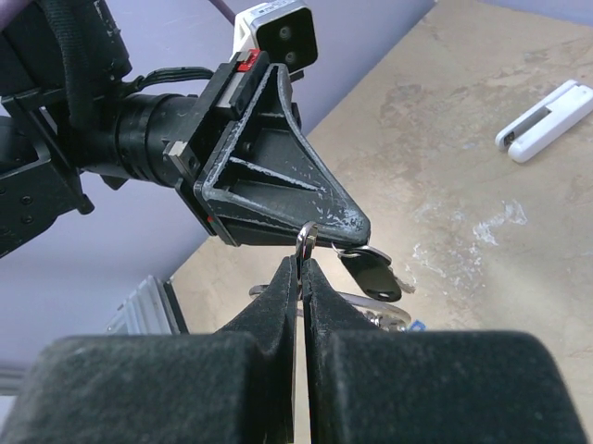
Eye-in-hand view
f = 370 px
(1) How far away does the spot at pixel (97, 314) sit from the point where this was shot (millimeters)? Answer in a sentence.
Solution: The camera is separated from the spot at pixel (97, 314) by 696 mm.
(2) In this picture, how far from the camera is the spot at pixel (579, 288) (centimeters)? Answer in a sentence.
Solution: The camera sees the spot at pixel (579, 288) at a depth of 34.5 cm.
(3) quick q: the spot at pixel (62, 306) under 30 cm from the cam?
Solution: no
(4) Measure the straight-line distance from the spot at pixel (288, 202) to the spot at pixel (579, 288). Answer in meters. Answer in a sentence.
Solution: The actual distance between the spot at pixel (288, 202) and the spot at pixel (579, 288) is close to 0.326 m.
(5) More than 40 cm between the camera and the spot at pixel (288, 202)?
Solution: no
